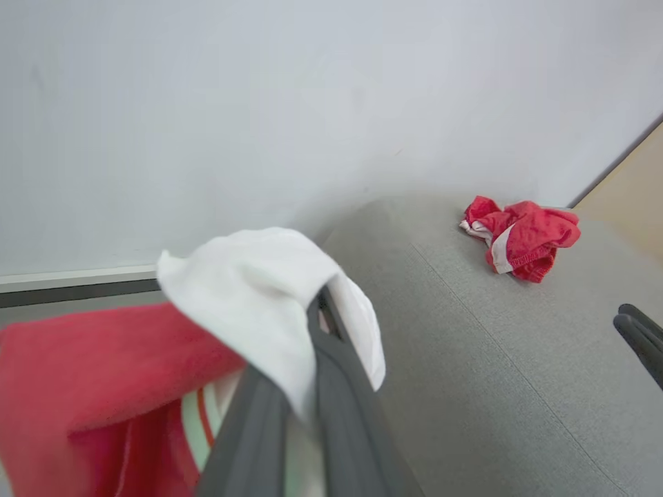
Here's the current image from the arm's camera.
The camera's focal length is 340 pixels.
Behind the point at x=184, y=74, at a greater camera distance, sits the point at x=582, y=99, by 54.6 cm.
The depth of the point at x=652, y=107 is 125.5 cm.
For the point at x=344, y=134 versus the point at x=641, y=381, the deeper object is the point at x=344, y=134.
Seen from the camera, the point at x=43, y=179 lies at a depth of 39.2 cm.
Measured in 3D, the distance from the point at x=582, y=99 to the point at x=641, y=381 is 79.0 cm.
